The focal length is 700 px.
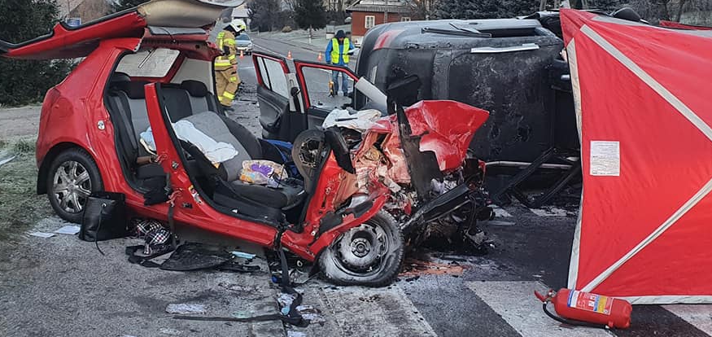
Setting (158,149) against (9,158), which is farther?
(9,158)

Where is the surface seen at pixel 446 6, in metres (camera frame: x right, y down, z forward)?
(4.97, -8.93, 38.18)

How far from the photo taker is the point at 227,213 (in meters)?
5.75

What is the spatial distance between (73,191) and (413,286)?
3348 mm

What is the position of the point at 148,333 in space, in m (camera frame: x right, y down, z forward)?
(-1.26, 1.00, 4.41)

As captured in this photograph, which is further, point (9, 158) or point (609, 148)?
point (9, 158)

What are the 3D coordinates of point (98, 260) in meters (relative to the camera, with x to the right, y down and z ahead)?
(-2.08, 0.74, 5.81)

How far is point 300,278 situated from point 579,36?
9.16 feet

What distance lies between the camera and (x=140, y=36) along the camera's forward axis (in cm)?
638

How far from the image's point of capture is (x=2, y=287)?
5069mm

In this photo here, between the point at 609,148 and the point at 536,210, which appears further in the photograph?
the point at 536,210

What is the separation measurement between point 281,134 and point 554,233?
347 cm

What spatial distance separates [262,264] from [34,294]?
165cm

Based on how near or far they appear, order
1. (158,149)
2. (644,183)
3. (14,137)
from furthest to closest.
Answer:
(14,137), (158,149), (644,183)

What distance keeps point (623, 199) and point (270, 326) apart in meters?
2.60

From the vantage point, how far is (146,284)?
5.32 m

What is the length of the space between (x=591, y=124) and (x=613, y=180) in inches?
16.7

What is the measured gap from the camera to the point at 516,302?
201 inches

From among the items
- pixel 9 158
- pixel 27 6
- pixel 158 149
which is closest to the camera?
pixel 158 149

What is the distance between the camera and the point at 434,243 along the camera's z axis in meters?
6.30

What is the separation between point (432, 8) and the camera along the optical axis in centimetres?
4986

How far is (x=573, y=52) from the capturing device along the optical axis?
512 cm

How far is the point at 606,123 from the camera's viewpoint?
499 cm
